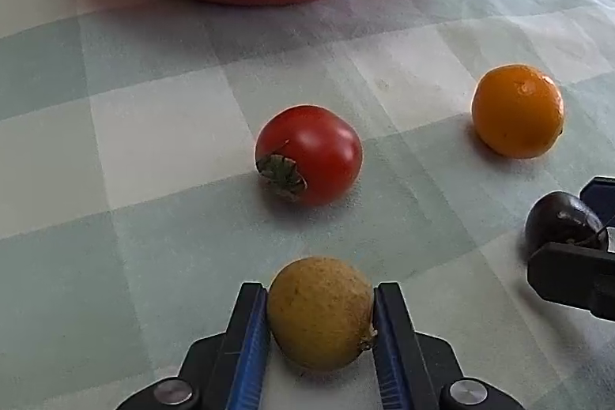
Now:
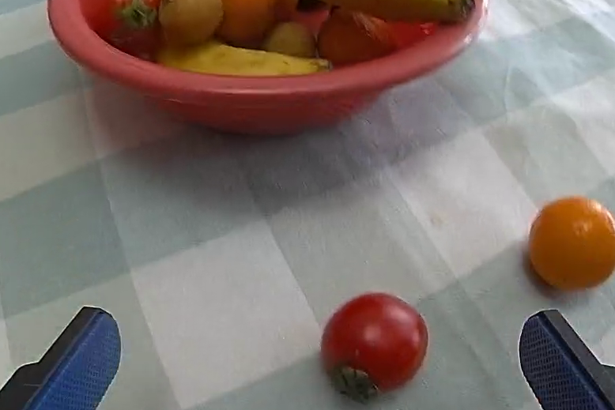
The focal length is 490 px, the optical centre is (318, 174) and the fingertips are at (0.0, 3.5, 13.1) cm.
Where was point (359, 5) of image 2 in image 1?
out of view
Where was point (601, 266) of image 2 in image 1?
[541, 132]
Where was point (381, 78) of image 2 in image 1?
out of view
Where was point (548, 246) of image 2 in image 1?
[489, 106]
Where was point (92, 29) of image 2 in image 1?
out of view
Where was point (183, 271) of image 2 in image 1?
[138, 98]
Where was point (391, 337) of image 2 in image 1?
[324, 143]
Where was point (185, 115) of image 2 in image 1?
out of view
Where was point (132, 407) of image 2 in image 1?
[62, 207]
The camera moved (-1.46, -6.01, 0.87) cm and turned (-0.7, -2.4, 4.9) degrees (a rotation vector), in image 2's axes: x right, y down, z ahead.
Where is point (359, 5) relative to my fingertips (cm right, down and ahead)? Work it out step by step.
In image 1: out of view, so can't triangulate
Depth ~ 18.5 cm
Right of the camera ~ 1.6 cm
Down from the camera ~ -6.7 cm
From the fingertips = (right, down, depth) - fingertips = (1.6, -6.7, 18.5) - (0.0, 3.5, 13.1) = (1.6, -10.2, 5.4) cm
Between the fingers? no
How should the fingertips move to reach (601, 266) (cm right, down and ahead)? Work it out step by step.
In image 1: (541, 132)
Lens distortion: too large to triangulate
Depth ~ 15.1 cm
Right of the camera ~ 10.1 cm
Down from the camera ~ 3.3 cm
From the fingertips = (right, down, depth) - fingertips = (10.1, 3.3, 15.1) - (0.0, 3.5, 13.1) = (10.1, -0.2, 2.0) cm
Between the fingers? no
